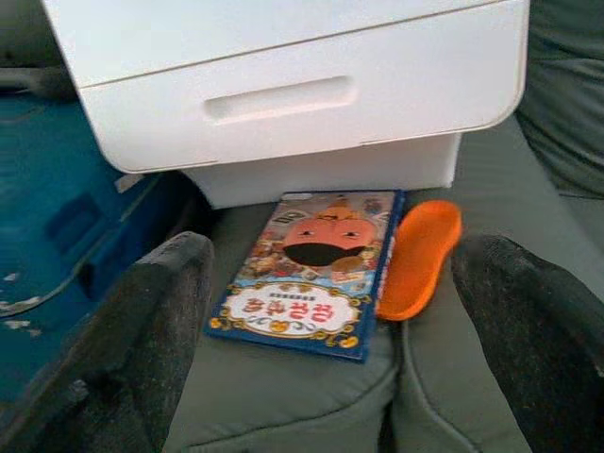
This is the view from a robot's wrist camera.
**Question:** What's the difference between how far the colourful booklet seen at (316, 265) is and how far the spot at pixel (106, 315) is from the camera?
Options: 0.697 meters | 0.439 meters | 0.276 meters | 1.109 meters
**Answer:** 0.276 meters

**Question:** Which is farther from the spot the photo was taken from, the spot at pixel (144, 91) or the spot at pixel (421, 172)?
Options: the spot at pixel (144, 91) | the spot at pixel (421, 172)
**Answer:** the spot at pixel (421, 172)

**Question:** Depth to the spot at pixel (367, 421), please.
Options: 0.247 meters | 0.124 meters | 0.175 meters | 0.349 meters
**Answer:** 0.349 meters

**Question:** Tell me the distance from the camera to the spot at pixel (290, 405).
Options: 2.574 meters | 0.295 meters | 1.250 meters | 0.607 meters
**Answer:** 0.295 meters

